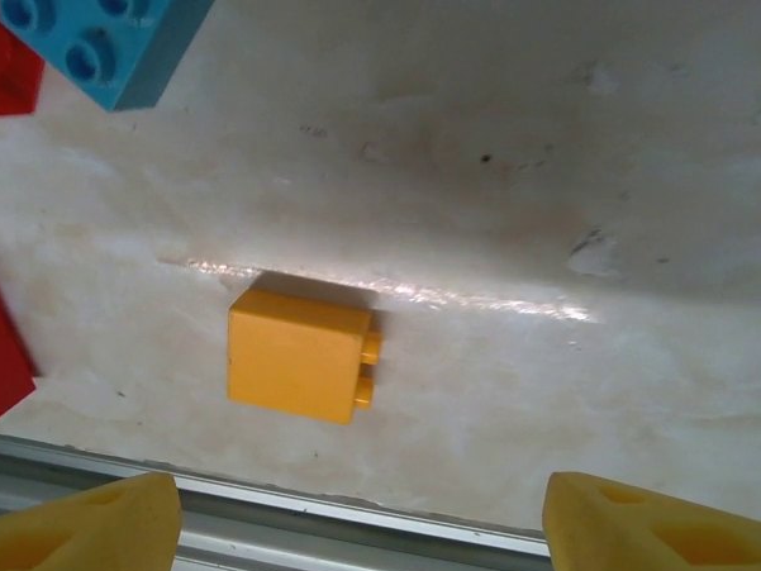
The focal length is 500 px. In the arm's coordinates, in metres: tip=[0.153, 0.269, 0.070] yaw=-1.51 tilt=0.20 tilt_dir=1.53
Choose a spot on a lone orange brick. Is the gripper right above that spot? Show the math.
Lone orange brick: at (299, 355)
Spot straight below the gripper: (400, 340)
Offset right in the image ~ -0.026 m
Offset up in the image ~ 0.002 m
Image right, in the arm's axes = (cos(yaw), sin(yaw)) = (cos(-1.51), sin(-1.51)) = (0.061, -0.998)
Image up, in the arm's axes = (-sin(yaw), cos(yaw)) = (0.998, 0.061)
Move = offset right * image right + offset up * image up = -0.026 * (0.061, -0.998) + 0.002 * (0.998, 0.061) = (0.000, 0.026) m
Goal = tip + move = (0.153, 0.269) + (0.000, 0.026) = (0.153, 0.295) m
Length of the move = sqrt(0.000**2 + 0.026**2) = 0.026 m
Lined up (within 0.02 m)? 0.026 >= 0.02, so no
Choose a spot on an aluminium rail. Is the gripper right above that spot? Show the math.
Aluminium rail: at (333, 532)
Spot straight below the gripper: (400, 340)
Offset right in the image ~ -0.025 m
Offset up in the image ~ -0.091 m
Image right, in the arm's axes = (cos(yaw), sin(yaw)) = (cos(-1.51), sin(-1.51)) = (0.061, -0.998)
Image up, in the arm's axes = (-sin(yaw), cos(yaw)) = (0.998, 0.061)
Move = offset right * image right + offset up * image up = -0.025 * (0.061, -0.998) + (-0.091) * (0.998, 0.061) = (-0.092, 0.019) m
Goal = tip + move = (0.153, 0.269) + (-0.092, 0.019) = (0.061, 0.288) m
Length of the move = sqrt((-0.092)**2 + 0.019**2) = 0.094 m
Lined up (within 0.02 m)? 0.094 >= 0.02, so no
